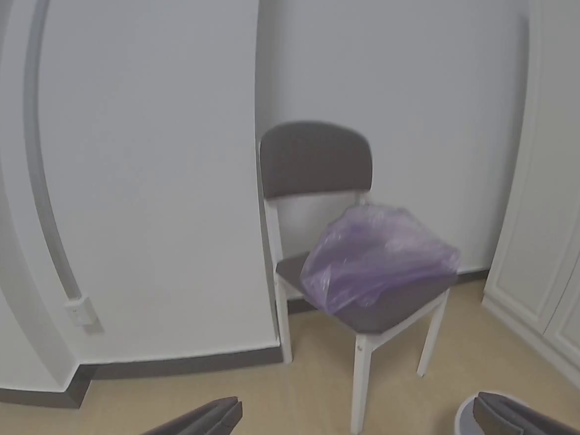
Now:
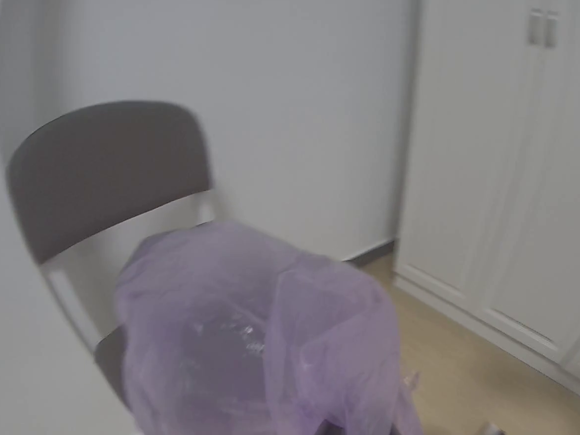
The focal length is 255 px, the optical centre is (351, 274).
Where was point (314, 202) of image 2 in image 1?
[430, 219]
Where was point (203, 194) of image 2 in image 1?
[363, 192]
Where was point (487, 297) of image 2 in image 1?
[558, 322]
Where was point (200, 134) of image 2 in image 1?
[370, 151]
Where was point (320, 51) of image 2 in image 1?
[451, 104]
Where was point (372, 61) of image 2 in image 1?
[490, 115]
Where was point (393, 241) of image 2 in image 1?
[488, 267]
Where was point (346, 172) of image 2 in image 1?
[458, 200]
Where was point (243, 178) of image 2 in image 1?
[383, 189]
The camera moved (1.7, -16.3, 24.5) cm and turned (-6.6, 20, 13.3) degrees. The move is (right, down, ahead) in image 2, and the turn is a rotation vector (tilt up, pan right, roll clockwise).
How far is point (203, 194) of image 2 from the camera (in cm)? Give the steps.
In image 1: (363, 192)
Lens distortion: too large to triangulate
Depth by eye ≈ 52.3 cm
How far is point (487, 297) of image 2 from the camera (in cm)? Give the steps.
In image 1: (558, 322)
Lens distortion: too large to triangulate
Depth by eye ≈ 86.9 cm
